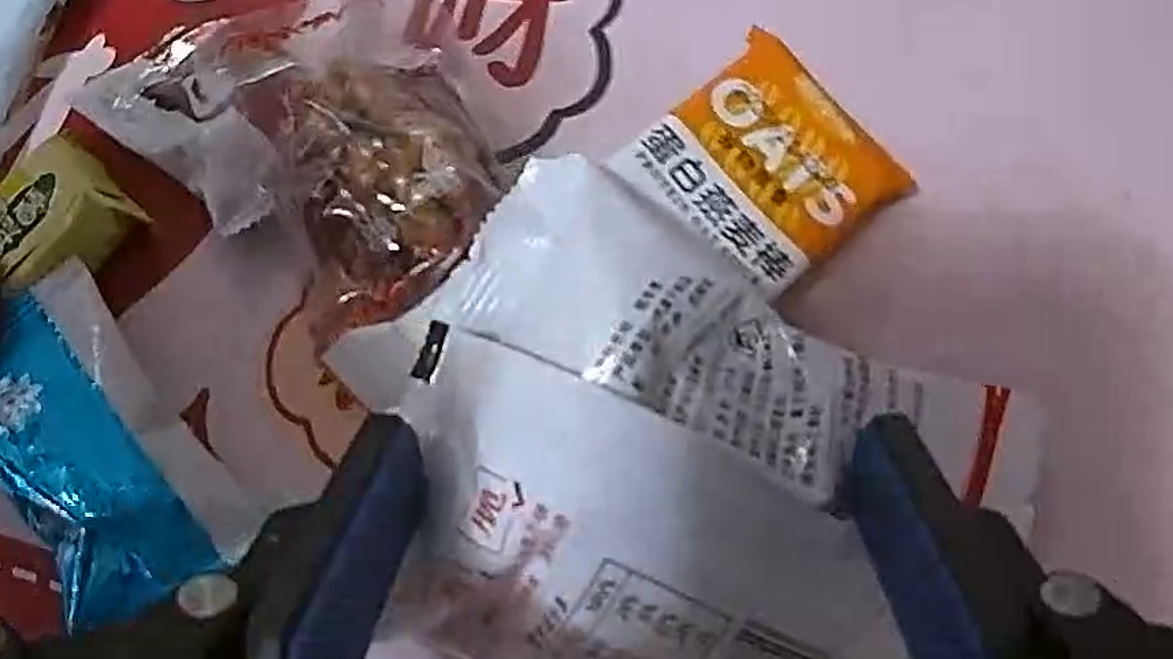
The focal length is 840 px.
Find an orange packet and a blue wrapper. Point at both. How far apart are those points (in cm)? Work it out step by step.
Orange packet: at (757, 162), depth ≈ 17.4 cm
Blue wrapper: at (51, 439), depth ≈ 12.9 cm
Offset in the image plane ≈ 14.9 cm
Depth offset = 17.4 - 12.9 = 4.5 cm
Distance = sqrt(offset in the image plane^2 + depth offset^2) = sqrt(14.9^2 + 4.5^2) = 15.6 cm
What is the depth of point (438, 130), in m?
0.168
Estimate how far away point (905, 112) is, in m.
0.216
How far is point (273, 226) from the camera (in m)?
0.185
